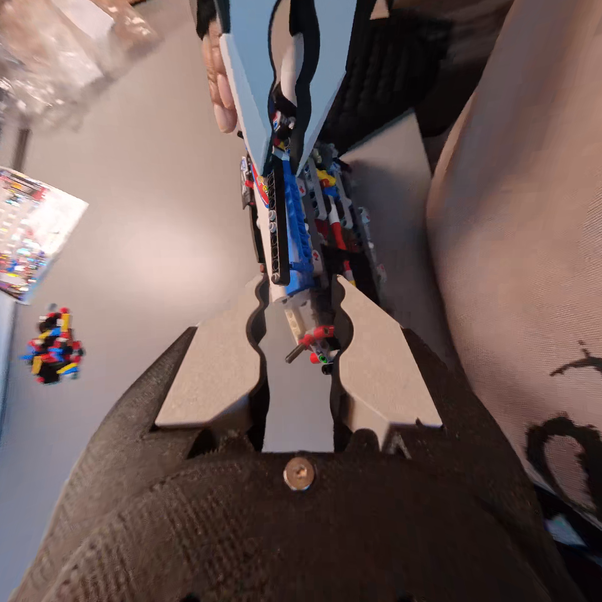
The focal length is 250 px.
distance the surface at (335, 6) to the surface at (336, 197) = 0.10m
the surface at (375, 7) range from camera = 0.32m
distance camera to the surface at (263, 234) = 0.18m
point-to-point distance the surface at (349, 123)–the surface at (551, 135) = 0.19m
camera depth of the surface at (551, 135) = 0.13m
